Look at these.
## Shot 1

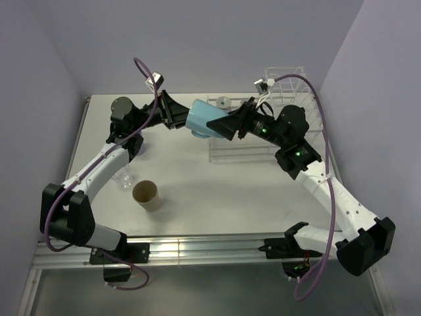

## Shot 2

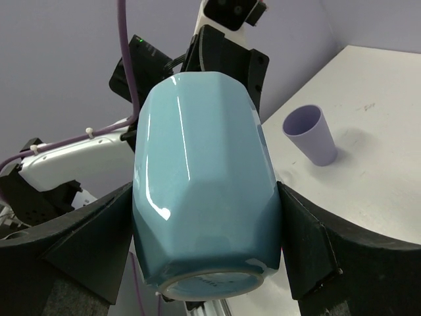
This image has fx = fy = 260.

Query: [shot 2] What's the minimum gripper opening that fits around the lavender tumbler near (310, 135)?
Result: ~0.075 metres.
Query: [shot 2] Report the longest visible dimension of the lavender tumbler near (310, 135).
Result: ~0.141 metres.
